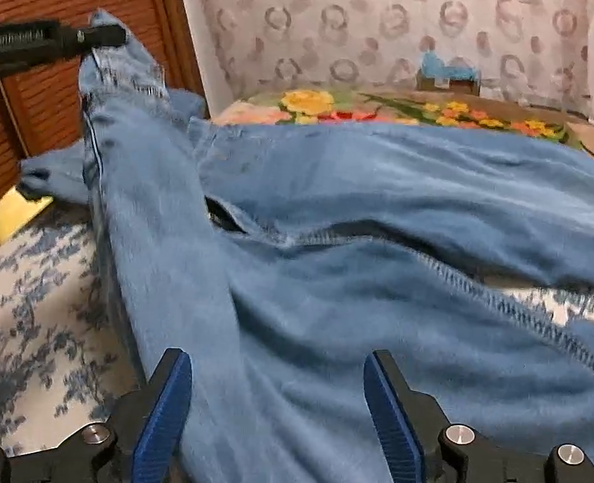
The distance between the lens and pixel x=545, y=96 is 165.7 centimetres.
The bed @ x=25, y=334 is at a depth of 27.1 centimetres.
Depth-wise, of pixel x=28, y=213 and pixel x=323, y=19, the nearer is pixel x=28, y=213.
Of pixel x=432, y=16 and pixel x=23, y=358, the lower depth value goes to pixel x=23, y=358.
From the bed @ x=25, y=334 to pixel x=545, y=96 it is 220.7 centimetres.
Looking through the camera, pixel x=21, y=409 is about 21.4 centimetres away.
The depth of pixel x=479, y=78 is 169.4 centimetres.
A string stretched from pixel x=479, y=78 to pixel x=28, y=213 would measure 191.2 centimetres.
